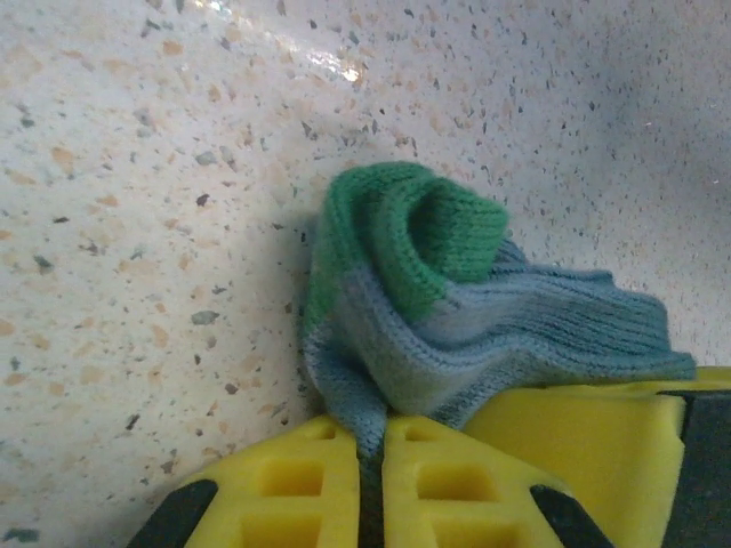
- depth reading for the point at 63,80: 62 mm
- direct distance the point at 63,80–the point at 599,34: 174 mm
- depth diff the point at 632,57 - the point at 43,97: 120 mm
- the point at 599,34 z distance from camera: 162 mm
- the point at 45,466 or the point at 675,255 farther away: the point at 675,255
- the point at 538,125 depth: 139 mm
